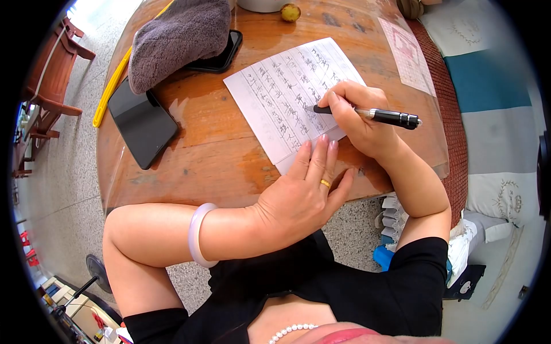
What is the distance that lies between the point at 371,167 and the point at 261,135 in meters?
0.167

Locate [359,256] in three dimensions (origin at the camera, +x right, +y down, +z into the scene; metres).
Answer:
(0.538, 0.564, 1.032)

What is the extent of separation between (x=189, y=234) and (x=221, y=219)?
3.5cm

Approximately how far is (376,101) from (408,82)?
22.6 cm

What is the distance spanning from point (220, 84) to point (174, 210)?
0.167 meters

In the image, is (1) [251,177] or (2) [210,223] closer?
(2) [210,223]

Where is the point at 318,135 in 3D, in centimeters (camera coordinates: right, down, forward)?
(4.8, -5.2, 22.5)

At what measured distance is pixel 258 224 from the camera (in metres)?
0.164

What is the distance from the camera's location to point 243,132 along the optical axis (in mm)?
211

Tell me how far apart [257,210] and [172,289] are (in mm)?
162

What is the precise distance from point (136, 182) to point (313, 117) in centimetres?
26.6

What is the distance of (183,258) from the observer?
154mm

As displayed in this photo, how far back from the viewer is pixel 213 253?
0.152 meters

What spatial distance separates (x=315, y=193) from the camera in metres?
0.183

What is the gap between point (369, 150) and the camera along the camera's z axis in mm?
178

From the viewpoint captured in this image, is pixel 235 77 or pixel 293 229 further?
pixel 235 77

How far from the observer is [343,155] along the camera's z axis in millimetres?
238

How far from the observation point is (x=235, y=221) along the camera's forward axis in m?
0.161

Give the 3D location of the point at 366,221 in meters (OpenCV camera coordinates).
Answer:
(0.546, 0.302, 1.019)

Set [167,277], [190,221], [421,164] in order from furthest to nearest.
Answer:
[421,164] → [167,277] → [190,221]

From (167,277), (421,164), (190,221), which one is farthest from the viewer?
(421,164)

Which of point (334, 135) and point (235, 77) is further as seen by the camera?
point (334, 135)

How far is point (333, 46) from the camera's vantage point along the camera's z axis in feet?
0.711
